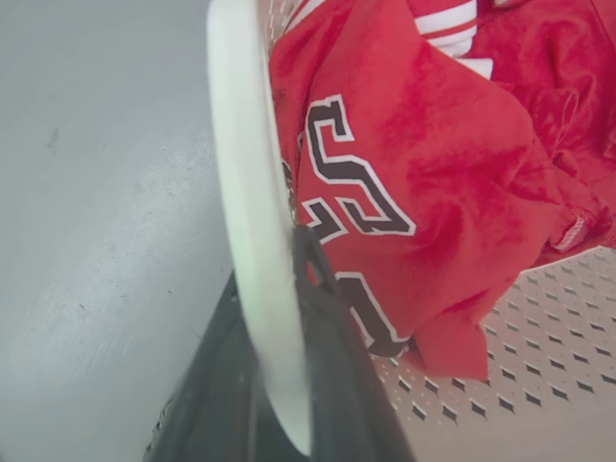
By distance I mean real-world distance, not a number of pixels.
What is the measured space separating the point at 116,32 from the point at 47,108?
10.9 cm

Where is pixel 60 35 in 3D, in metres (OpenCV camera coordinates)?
(-0.262, -0.208, 0.374)

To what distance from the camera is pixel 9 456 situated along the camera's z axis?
0.366 metres

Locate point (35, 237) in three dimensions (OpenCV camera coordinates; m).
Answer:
(-0.284, 0.008, 0.379)

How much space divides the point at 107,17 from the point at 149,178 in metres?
0.181

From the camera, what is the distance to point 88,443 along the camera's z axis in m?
0.371

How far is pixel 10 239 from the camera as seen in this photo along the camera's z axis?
0.378m

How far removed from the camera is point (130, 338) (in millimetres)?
368

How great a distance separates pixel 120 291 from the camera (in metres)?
0.376

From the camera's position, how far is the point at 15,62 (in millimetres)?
373

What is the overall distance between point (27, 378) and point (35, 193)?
188mm

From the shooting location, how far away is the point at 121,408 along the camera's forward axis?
367 mm

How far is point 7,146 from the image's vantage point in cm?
37.7

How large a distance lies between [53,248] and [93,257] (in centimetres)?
4.3

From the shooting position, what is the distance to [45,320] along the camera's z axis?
375 millimetres

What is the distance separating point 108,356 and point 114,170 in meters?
0.188

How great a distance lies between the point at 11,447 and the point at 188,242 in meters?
0.280

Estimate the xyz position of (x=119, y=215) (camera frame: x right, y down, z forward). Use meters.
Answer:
(-0.195, -0.016, 0.382)
